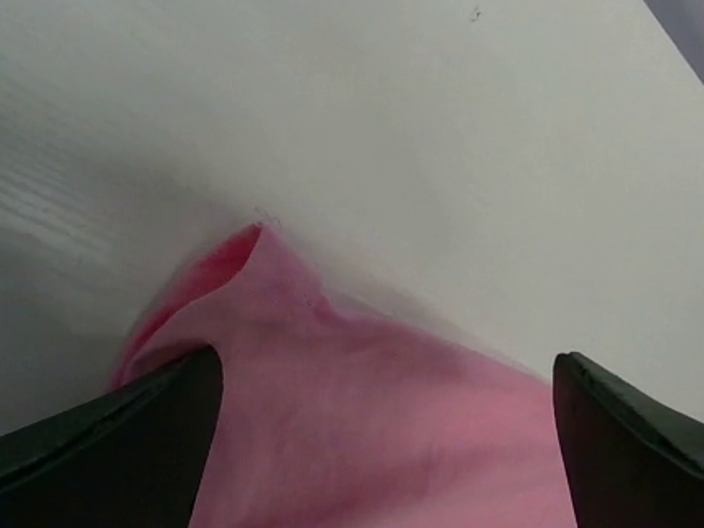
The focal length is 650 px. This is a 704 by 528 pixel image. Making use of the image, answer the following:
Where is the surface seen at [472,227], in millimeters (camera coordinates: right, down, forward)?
(37, -11, 197)

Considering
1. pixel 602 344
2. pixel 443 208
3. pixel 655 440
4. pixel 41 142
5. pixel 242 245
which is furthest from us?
pixel 602 344

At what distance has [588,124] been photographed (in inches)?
8.62

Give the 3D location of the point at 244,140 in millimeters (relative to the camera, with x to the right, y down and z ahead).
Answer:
(-25, -29, 154)

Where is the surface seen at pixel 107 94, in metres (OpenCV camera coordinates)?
(-0.050, -0.034, 0.138)

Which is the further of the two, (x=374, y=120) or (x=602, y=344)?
(x=602, y=344)

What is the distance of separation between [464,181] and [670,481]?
126mm

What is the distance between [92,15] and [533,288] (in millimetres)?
150

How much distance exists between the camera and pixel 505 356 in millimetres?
212

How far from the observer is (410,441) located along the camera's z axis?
0.636ft

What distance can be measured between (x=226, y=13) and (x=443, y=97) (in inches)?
2.56

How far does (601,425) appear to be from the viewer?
10.7 cm

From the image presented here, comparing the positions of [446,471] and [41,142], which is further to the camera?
[446,471]

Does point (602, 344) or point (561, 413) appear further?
point (602, 344)

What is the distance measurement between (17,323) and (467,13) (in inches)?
5.48

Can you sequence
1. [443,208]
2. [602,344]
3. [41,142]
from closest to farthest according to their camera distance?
[41,142] < [443,208] < [602,344]

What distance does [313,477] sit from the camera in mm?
176

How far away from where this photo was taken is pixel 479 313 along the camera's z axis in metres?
0.203

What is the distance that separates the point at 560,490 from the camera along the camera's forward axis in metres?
0.238

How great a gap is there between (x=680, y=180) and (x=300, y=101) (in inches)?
6.89

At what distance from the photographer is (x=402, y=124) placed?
17.7 centimetres

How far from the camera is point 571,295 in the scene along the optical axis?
0.226 m

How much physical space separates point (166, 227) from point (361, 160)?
0.175 feet
